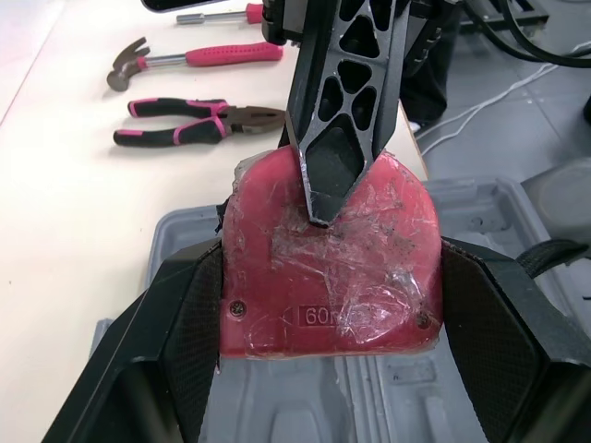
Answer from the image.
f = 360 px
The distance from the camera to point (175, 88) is 36.8 centimetres.
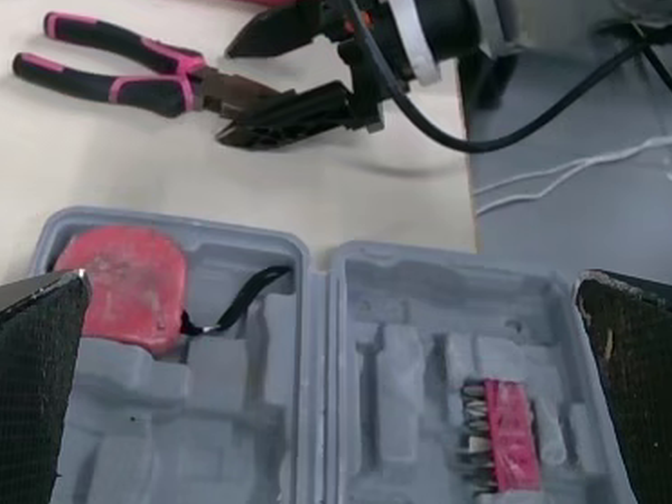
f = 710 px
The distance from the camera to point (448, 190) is 38.9 centimetres.
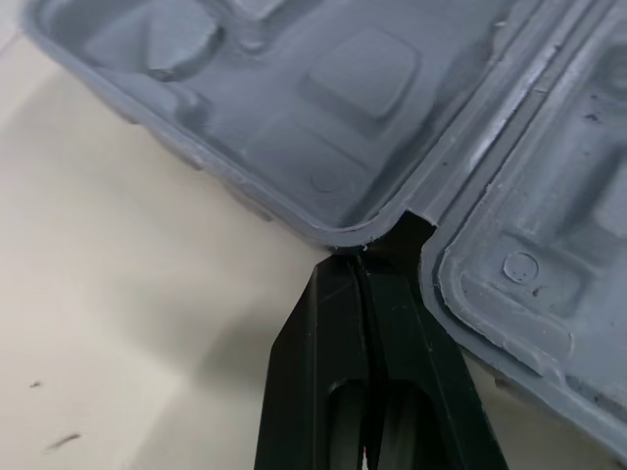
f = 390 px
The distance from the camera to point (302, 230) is 8.7 centimetres.
